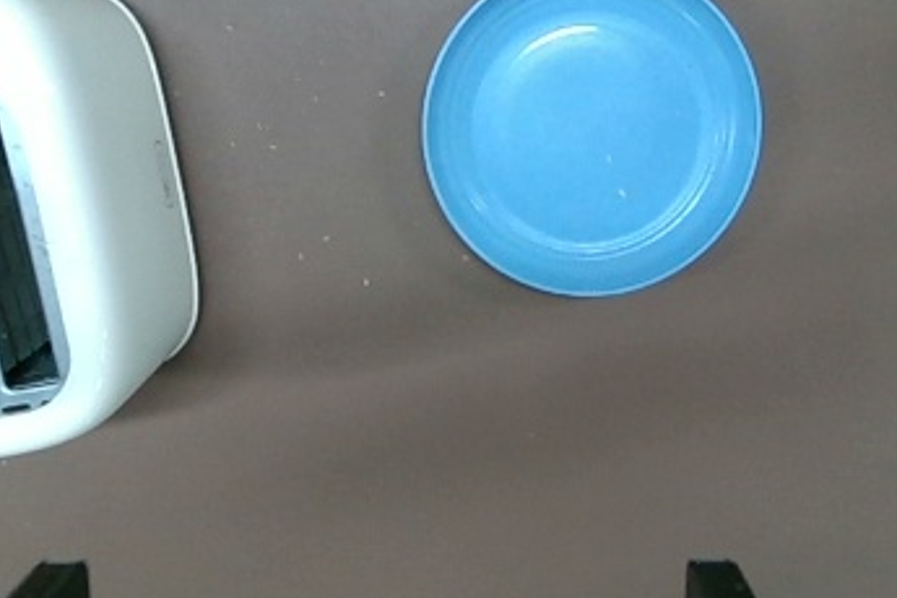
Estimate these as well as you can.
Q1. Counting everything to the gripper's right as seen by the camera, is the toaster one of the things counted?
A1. No.

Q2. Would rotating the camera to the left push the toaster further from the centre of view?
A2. No.

